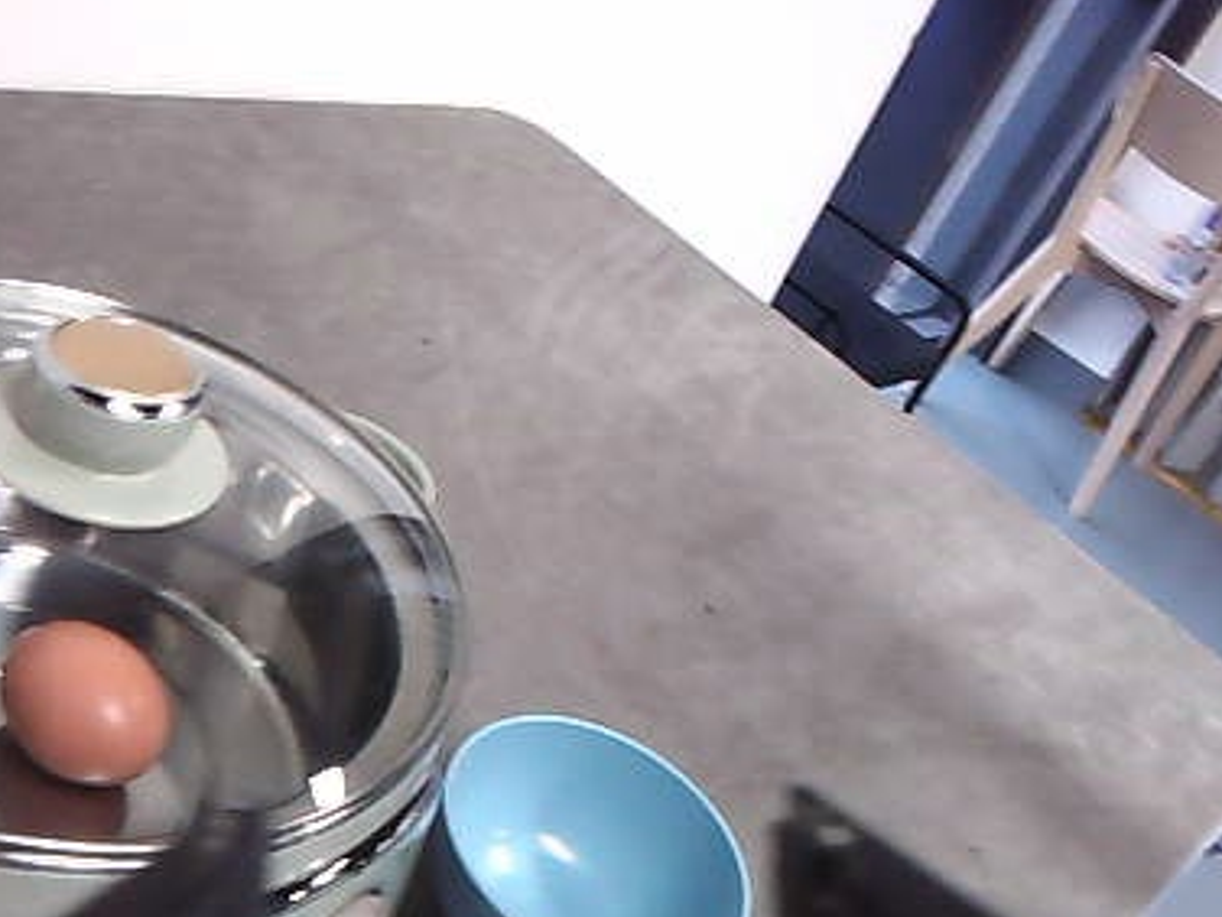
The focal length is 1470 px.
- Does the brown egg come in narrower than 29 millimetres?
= Nope
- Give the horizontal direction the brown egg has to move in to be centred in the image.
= right
